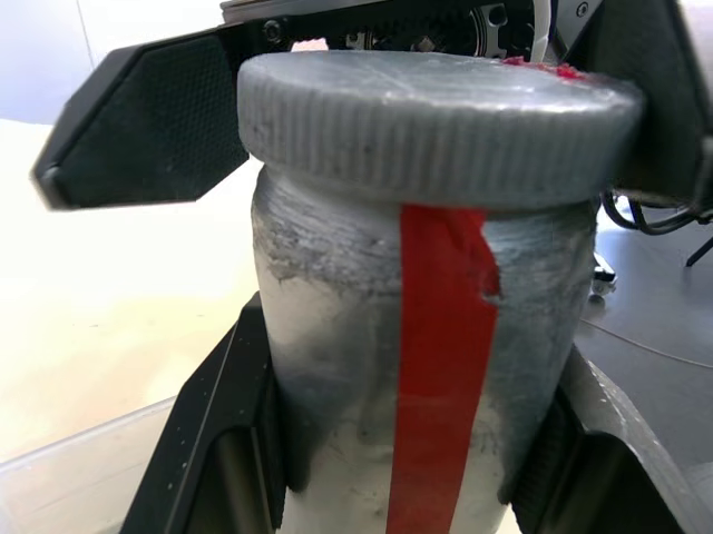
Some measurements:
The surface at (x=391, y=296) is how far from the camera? approximately 2.1 in
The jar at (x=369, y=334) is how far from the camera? approximately 2.2 in
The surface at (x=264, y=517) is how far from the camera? approximately 2.6 in
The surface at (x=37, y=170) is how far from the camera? approximately 2.4 in
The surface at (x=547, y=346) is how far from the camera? approximately 2.2 in
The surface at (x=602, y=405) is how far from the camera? approximately 2.4 in
